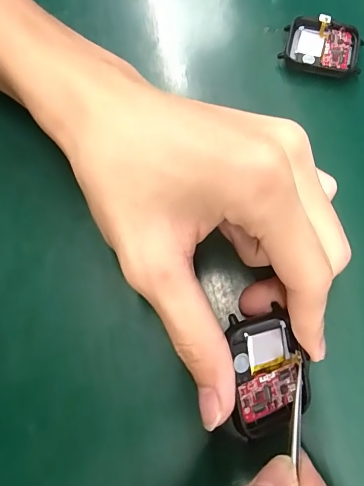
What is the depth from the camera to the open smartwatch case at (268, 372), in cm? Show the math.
Edges: (272, 306), (282, 428)
Physical size across the view ≈ 5.2 cm
Size in the image = sqrt((282 - 272)^2 + (428 - 306)^2) = 122 px
Focal length ≈ 390 px
Distance from the camera = focal length * physical size / size in the image = 390 * 5.2 / 122 = 16.6 cm
